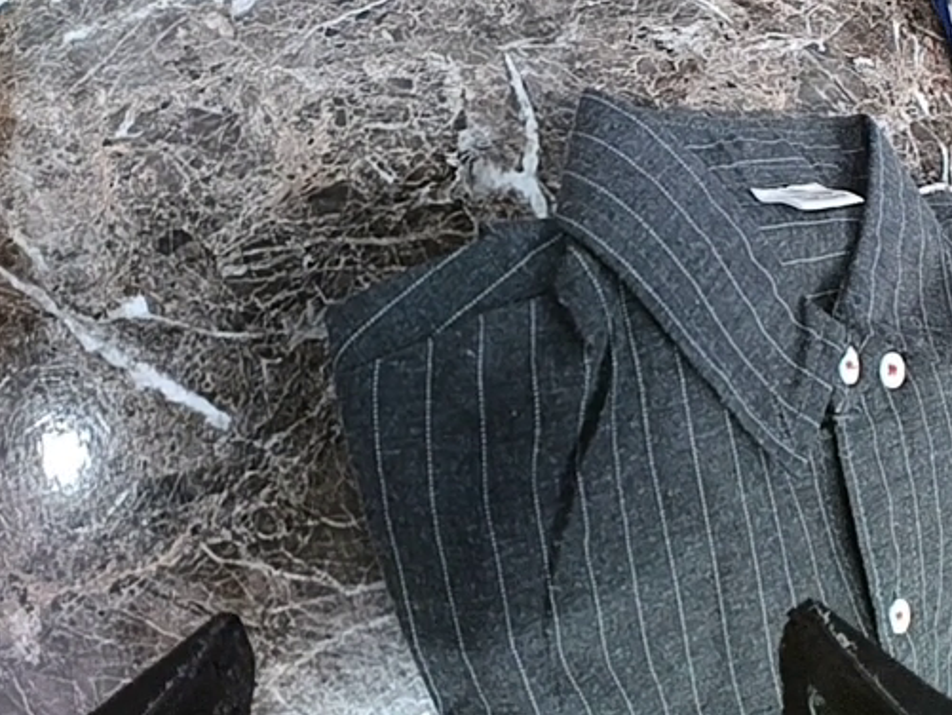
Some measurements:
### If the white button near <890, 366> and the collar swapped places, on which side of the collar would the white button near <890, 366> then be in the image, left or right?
left

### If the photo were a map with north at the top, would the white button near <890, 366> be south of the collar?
yes

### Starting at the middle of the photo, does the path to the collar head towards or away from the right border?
towards

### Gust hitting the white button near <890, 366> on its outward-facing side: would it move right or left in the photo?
left

